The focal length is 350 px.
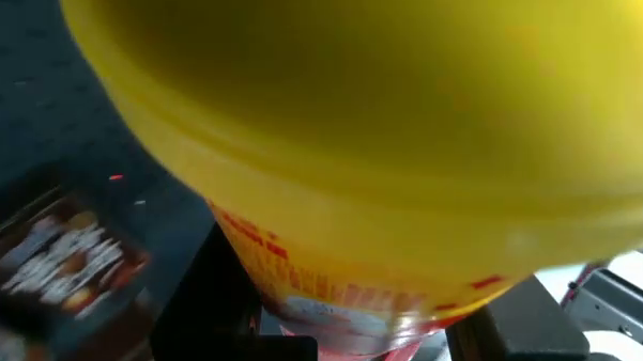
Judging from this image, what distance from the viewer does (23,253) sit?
0.248 m

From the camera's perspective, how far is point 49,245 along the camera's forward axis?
26.1 centimetres

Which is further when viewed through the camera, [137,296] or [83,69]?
[137,296]

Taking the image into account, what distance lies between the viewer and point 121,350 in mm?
331

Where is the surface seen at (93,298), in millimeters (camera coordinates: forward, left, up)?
(321, 212, -110)

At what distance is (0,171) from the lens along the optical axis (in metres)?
0.249

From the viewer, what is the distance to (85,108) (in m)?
0.272

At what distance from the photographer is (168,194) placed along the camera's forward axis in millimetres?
388

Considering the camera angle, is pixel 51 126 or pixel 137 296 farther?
pixel 137 296

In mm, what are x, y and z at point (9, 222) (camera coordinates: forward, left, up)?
(246, 223, -30)

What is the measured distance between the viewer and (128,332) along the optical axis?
33.9cm

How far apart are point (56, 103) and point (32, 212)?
0.268ft

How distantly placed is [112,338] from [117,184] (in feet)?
0.496

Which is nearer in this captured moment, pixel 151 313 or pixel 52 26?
pixel 52 26

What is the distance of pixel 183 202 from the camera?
1.347ft

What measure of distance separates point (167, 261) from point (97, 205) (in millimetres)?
91

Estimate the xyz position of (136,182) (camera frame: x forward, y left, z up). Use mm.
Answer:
(349, 185, -2)

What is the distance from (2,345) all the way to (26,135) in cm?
16.4

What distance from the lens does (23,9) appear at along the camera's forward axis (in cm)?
21.2

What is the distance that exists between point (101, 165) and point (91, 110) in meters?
0.054

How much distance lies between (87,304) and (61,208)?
11.1cm
